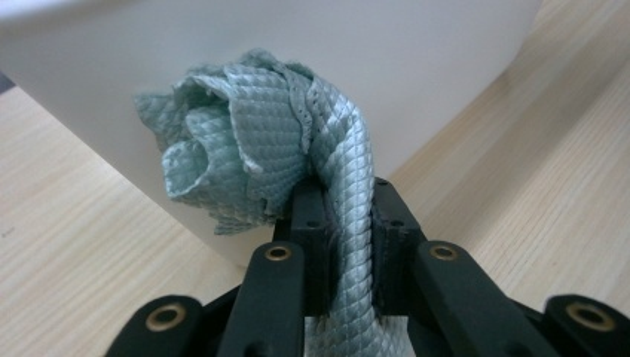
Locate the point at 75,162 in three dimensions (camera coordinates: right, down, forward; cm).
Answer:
(-19.4, -1.3, 25.8)

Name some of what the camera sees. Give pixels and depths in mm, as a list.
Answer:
- pale green quilted cloth (260, 159): 86 mm

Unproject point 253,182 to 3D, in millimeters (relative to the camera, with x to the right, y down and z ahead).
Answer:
(-17, 1, 87)

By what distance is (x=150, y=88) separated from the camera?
7.6 centimetres

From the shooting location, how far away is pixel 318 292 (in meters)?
0.077

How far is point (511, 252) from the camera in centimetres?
16.3

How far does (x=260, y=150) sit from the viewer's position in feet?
0.279

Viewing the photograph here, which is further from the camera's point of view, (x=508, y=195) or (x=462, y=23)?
(x=508, y=195)

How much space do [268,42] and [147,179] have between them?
52mm

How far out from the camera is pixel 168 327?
54mm

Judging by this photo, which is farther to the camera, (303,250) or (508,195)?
(508,195)

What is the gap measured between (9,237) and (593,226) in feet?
1.188

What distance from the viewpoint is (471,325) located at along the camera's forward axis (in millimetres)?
50

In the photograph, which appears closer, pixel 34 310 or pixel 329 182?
pixel 329 182

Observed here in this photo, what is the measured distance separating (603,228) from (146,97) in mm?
210

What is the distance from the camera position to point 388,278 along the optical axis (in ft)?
0.252

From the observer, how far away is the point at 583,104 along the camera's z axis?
0.678 feet

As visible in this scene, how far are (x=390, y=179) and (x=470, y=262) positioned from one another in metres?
0.135
